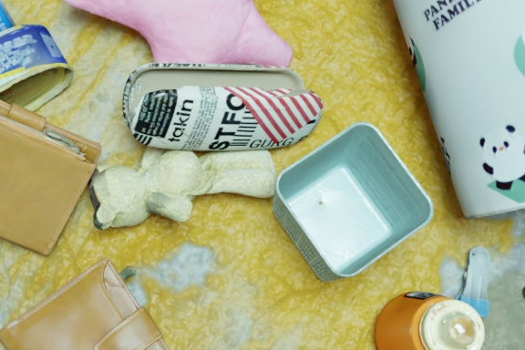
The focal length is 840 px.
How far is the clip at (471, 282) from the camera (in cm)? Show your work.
Edge pixels: (483, 247), (481, 317)
Physical size ≈ 5.7 cm
Size in the image = sqrt((483 - 481)^2 + (317 - 247)^2) = 70 px
Depth = focal length * physical size / size in the image = 840 * 5.7 / 70 = 68.4 cm
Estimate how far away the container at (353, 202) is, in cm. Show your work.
Edge pixels: (292, 241), (403, 162)
Physical size ≈ 10.6 cm
Size in the image = sqrt((403 - 292)^2 + (241 - 162)^2) = 136 px
Depth = focal length * physical size / size in the image = 840 * 10.6 / 136 = 65.5 cm
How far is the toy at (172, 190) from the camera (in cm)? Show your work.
Edge pixels: (89, 193), (275, 176)
Physical size ≈ 15.3 cm
Size in the image = sqrt((275 - 89)^2 + (193 - 176)^2) = 187 px
Depth = focal length * physical size / size in the image = 840 * 15.3 / 187 = 68.7 cm
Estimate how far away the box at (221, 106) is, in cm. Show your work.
Edge pixels: (121, 106), (322, 110)
Physical size ≈ 16.4 cm
Size in the image = sqrt((322 - 121)^2 + (110 - 106)^2) = 201 px
Depth = focal length * physical size / size in the image = 840 * 16.4 / 201 = 68.5 cm
